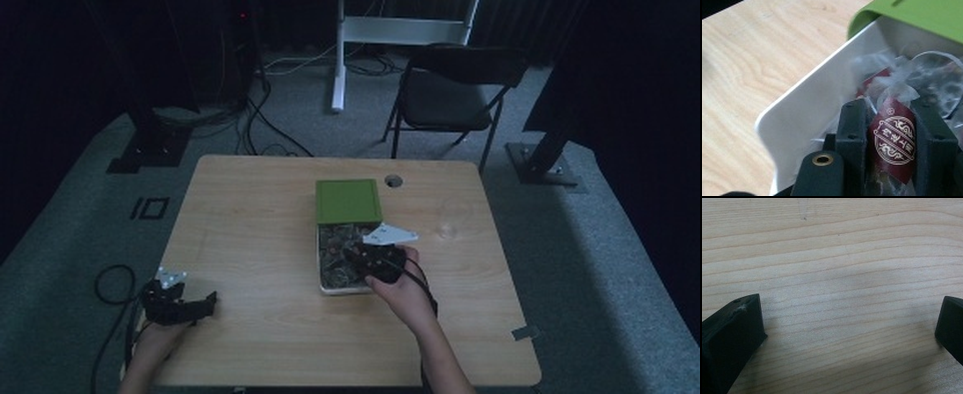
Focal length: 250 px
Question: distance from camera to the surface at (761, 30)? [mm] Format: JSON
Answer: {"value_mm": 404}

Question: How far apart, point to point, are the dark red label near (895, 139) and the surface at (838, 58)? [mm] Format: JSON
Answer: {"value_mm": 86}

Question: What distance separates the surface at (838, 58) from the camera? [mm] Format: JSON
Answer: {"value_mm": 158}

